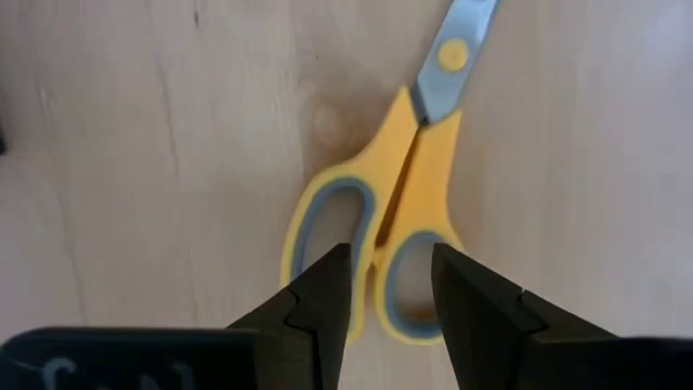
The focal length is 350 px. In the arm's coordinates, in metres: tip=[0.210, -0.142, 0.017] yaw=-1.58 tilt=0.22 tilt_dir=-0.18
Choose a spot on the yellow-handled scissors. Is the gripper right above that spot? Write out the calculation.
Yellow-handled scissors: pixel (380, 244)
Where the gripper would land: (377, 248)
Offset right in the image ≈ 0.002 m
Offset up in the image ≈ 0.001 m
Image right, in the arm's axes = (cos(yaw), sin(yaw)) = (cos(-1.58), sin(-1.58)) = (-0.009, -1.000)
Image up, in the arm's axes = (-sin(yaw), cos(yaw)) = (1.000, -0.009)
Move = offset right · image right + offset up · image up = 0.002 · (-0.009, -1.000) + 0.001 · (1.000, -0.009) = (0.001, -0.002) m
Target = tip + move = (0.210, -0.142) + (0.001, -0.002) = (0.211, -0.144) m
Length of the move = √(0.001² + (-0.002)²) = 0.002 m
Lined up (within 0.02 m)? 0.002 < 0.02, so yes
